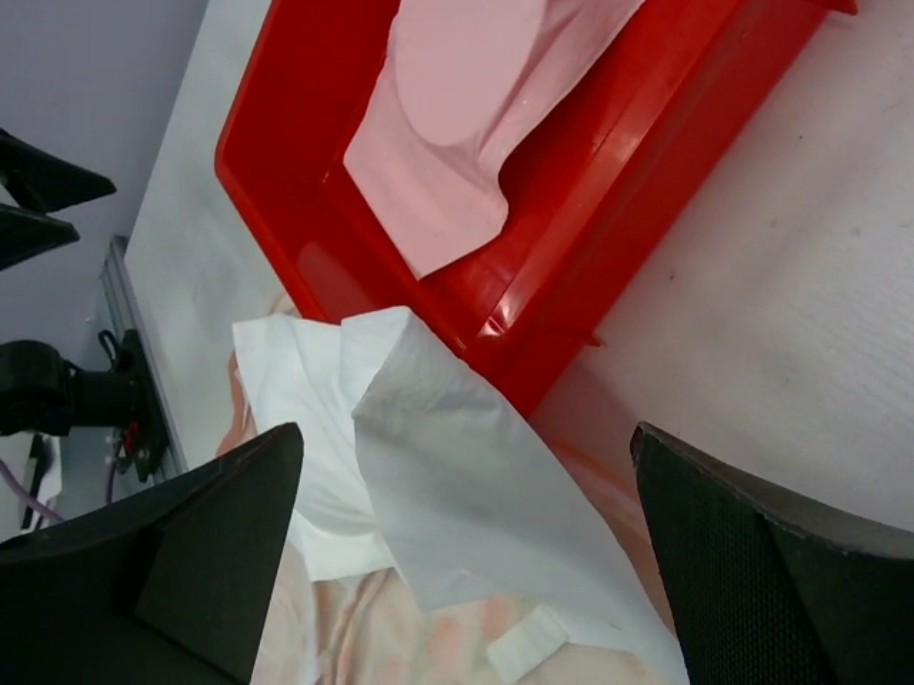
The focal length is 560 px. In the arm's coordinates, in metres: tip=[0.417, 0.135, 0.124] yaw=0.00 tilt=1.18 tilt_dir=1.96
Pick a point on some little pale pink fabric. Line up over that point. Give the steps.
Little pale pink fabric: at (477, 70)
Where the gripper would land: (498, 420)
Gap right in the image ≈ -0.060 m
Gap up in the image ≈ 0.167 m
Image right, in the arm's axes = (cos(yaw), sin(yaw)) = (cos(0.00), sin(0.00)) = (1.000, 0.000)
Image up, in the arm's axes = (-sin(yaw), cos(yaw)) = (0.000, 1.000)
Move = gap right × image right + gap up × image up = -0.060 × (1.000, 0.000) + 0.167 × (0.000, 1.000) = (-0.060, 0.167) m
Target = tip + move = (0.417, 0.135) + (-0.060, 0.167) = (0.357, 0.302) m
Distance to move = √((-0.060)² + 0.167²) = 0.177 m
Lined up before the move (within 0.02 m)? 0.177 ≥ 0.02, so no
